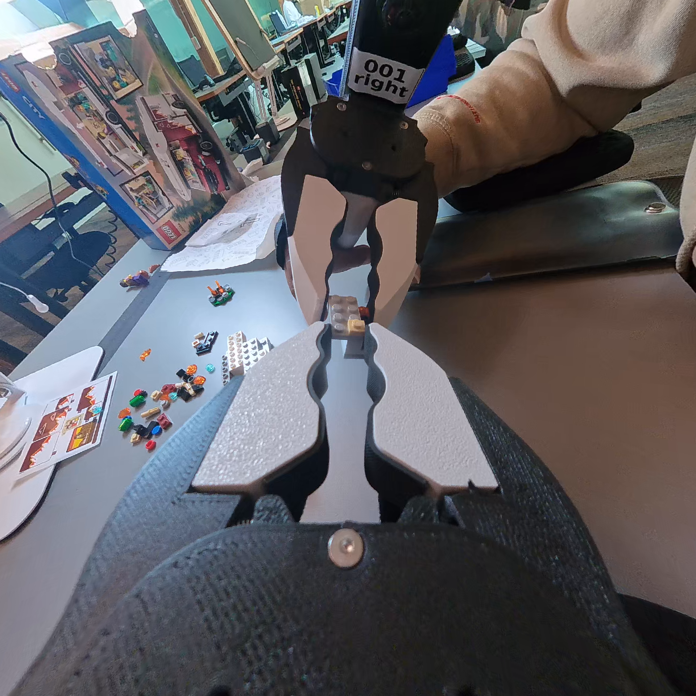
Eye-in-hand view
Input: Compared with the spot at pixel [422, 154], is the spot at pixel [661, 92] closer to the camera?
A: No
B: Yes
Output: A
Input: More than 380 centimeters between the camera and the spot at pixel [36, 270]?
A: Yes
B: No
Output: B
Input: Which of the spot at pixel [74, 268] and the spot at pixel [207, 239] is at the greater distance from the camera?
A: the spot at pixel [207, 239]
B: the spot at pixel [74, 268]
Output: B
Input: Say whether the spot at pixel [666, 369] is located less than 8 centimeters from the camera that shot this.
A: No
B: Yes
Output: A
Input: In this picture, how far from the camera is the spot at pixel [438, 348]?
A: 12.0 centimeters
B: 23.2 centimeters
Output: B
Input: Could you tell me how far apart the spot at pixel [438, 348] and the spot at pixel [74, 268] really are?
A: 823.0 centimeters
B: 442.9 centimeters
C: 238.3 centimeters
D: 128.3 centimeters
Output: C
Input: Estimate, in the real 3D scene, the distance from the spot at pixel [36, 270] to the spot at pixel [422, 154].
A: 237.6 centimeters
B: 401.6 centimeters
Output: A
